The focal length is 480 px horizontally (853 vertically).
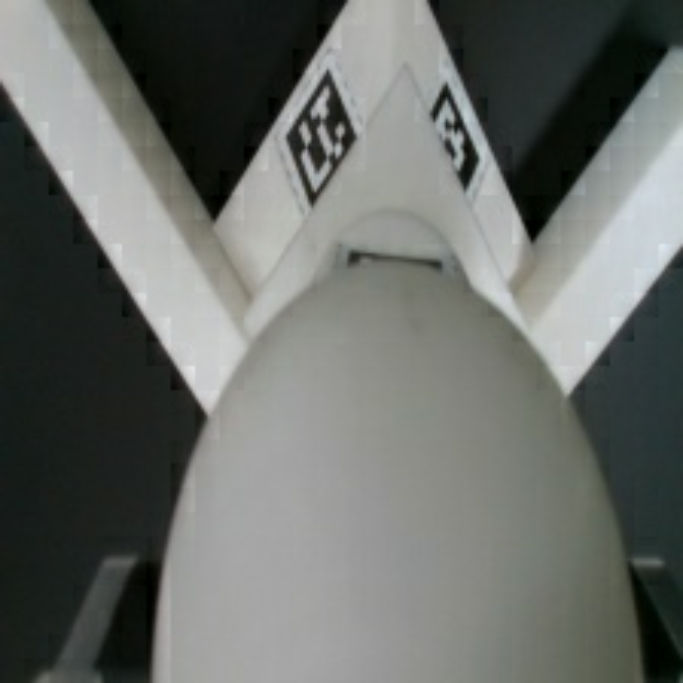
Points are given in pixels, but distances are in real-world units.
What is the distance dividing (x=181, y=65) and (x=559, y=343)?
0.467 feet

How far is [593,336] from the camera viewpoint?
0.163 metres

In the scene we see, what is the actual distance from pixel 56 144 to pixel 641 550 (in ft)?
0.810

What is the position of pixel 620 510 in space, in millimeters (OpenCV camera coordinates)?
(121, 43, 213)

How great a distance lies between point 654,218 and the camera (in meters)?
0.157

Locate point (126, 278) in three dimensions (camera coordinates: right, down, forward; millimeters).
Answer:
(-70, -10, 154)

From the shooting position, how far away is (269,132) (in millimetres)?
177

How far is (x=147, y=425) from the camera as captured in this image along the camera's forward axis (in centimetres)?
19.8

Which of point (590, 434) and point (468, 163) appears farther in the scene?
point (590, 434)

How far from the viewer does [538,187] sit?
0.604 ft

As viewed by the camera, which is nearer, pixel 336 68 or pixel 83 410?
pixel 336 68

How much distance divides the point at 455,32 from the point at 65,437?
0.177 metres

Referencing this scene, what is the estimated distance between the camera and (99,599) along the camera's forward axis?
87mm

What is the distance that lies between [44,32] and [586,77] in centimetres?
18.0

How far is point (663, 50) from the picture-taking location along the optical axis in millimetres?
176

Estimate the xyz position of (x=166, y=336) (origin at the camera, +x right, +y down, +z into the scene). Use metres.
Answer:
(-0.059, 0.000, 0.158)

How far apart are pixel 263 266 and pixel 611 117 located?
0.434ft

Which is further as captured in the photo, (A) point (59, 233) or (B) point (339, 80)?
(A) point (59, 233)

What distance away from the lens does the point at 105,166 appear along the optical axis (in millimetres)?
147

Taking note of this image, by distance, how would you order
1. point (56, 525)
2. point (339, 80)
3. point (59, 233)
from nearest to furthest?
1. point (339, 80)
2. point (59, 233)
3. point (56, 525)

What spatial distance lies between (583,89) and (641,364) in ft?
0.231

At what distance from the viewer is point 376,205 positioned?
120 mm

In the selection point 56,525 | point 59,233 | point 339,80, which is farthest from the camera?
point 56,525
